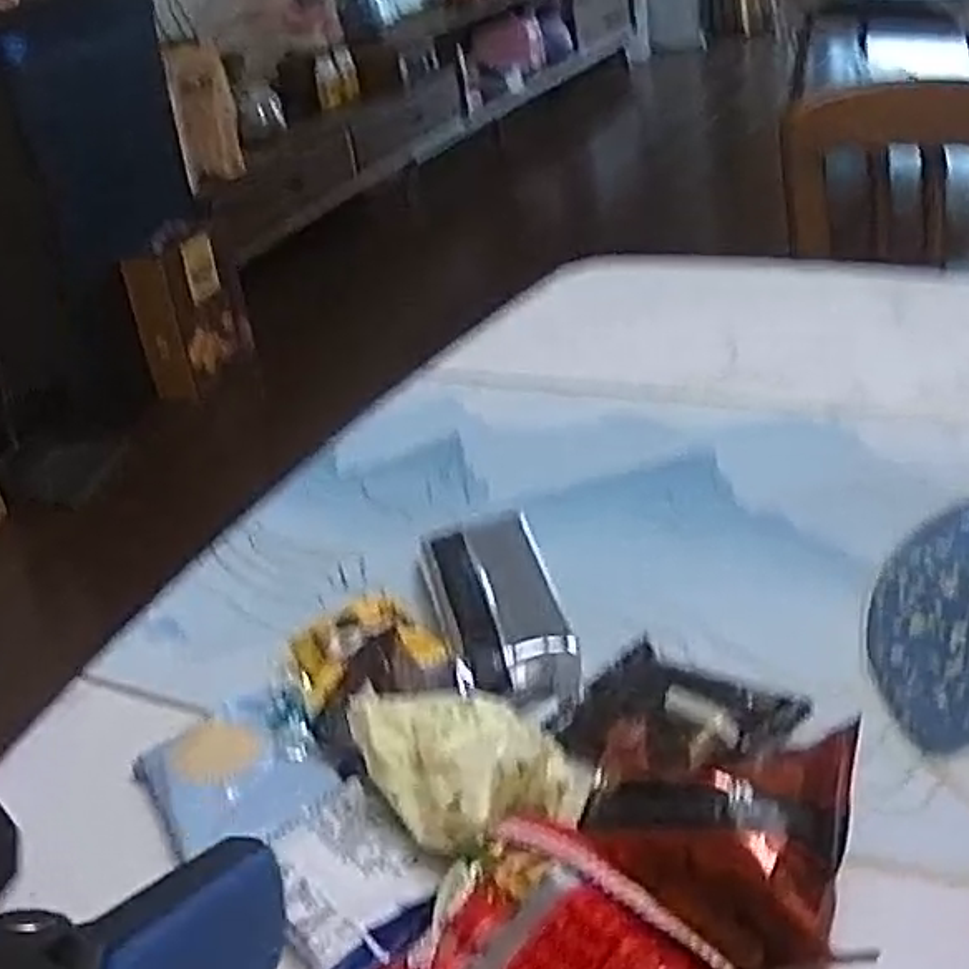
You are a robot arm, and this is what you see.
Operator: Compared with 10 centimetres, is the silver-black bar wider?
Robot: No
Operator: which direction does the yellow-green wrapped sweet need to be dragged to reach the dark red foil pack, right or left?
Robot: Right
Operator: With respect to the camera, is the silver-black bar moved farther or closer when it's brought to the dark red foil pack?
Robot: Closer
